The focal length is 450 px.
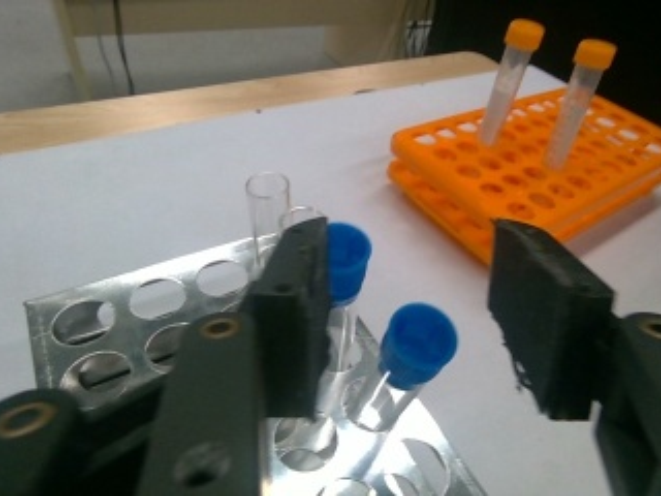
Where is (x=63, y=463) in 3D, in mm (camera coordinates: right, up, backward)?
(-32, -26, -56)

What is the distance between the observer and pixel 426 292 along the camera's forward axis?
0.275 metres

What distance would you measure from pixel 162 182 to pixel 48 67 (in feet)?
6.336

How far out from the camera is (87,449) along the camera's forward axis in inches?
2.50

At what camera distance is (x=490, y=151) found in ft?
1.022

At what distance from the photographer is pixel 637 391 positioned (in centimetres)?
5.7

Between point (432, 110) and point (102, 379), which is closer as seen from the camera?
point (102, 379)

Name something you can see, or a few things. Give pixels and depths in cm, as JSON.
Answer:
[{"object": "metal rack", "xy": [122, 311], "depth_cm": 15.8}, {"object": "blue-capped tube", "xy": [345, 271], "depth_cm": 9.9}]

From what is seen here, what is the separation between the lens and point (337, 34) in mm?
2105

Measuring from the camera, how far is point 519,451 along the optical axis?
8.18 inches

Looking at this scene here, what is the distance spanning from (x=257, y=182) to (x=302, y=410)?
0.094 m

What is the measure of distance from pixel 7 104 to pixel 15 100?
0.037m

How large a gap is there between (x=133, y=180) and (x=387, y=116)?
0.775 ft

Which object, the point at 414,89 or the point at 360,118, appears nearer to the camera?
the point at 360,118

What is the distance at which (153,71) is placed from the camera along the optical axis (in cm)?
187.3

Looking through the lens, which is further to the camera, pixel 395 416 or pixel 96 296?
pixel 96 296

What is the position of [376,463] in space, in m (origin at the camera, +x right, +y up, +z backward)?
(0.014, -0.062, -0.128)

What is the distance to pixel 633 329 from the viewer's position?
0.209 feet
